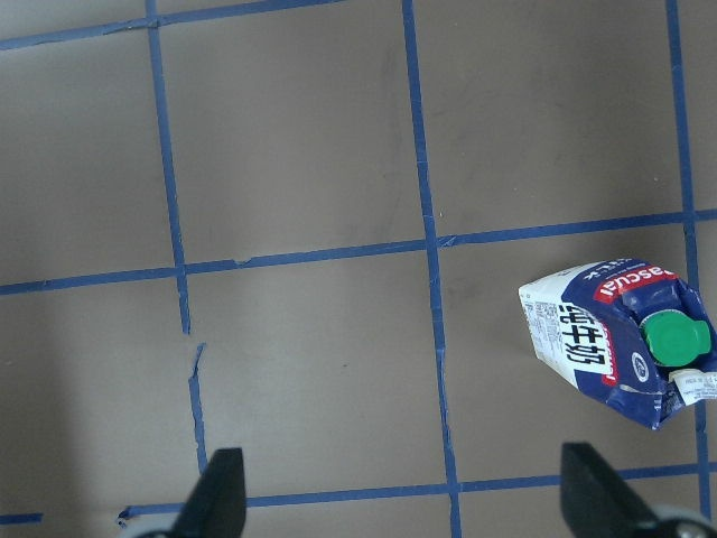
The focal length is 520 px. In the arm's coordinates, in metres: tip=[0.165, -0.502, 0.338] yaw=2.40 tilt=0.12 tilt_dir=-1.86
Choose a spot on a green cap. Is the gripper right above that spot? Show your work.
Green cap: pixel (676, 336)
Going straight down, the gripper lands at: (395, 332)
Error right in the image ≈ 0.159 m
Error up in the image ≈ 0.017 m
Image right, in the arm's axes = (cos(yaw), sin(yaw)) = (cos(2.40), sin(2.40)) = (-0.737, 0.675)
Image up, in the arm's axes = (-sin(yaw), cos(yaw)) = (-0.675, -0.737)
Move = error right × image right + error up × image up = 0.159 × (-0.737, 0.675) + 0.017 × (-0.675, -0.737) = (-0.129, 0.095) m
Target = tip + move = (0.165, -0.502) + (-0.129, 0.095) = (0.036, -0.407) m
Length of the move = √((-0.129)² + 0.095²) = 0.160 m
Lined up (within 0.02 m)? 0.160 ≥ 0.02, so no
